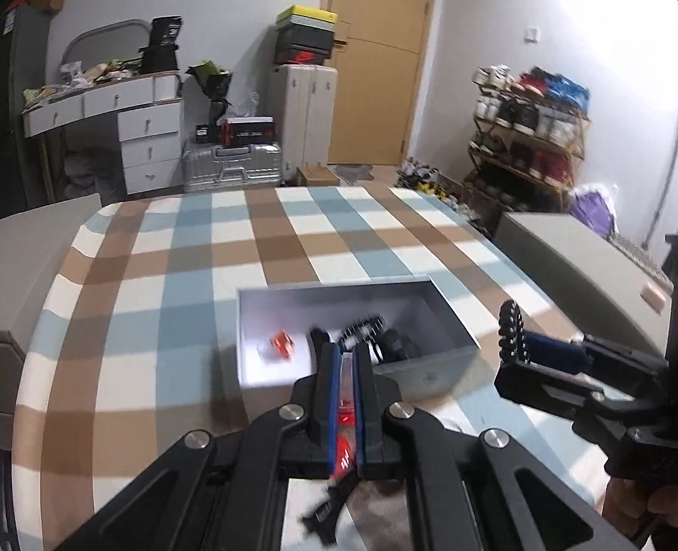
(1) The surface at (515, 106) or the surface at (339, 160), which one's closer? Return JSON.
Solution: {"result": "surface at (515, 106)"}
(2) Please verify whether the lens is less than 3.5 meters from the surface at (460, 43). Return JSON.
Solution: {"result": true}
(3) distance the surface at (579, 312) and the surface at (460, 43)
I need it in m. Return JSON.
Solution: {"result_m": 2.2}
